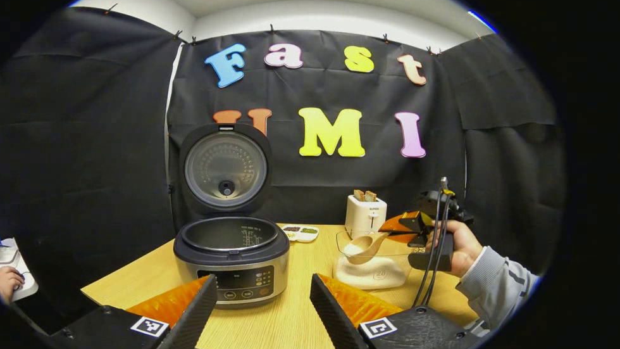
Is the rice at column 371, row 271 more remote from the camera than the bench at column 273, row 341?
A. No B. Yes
B
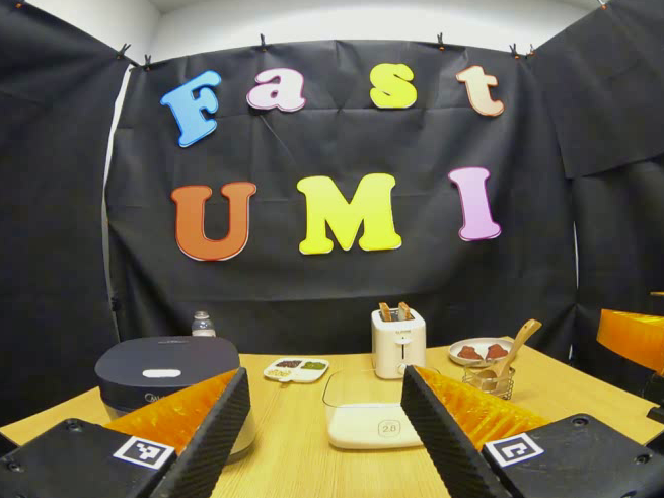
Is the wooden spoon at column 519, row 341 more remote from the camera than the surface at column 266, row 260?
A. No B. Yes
A
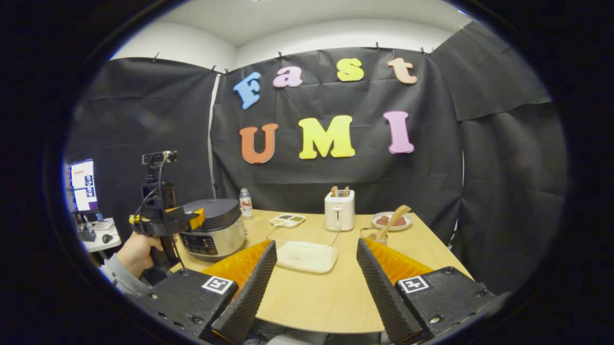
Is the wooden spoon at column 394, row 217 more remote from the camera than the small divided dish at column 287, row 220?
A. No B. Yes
A
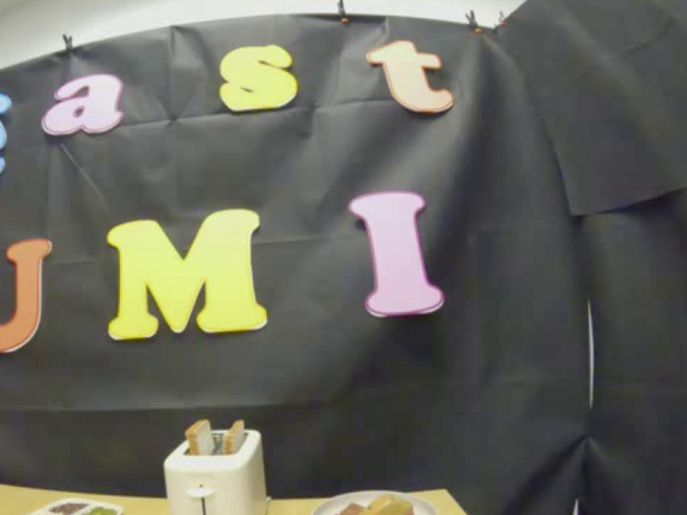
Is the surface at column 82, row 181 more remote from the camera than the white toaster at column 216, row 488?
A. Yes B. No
A
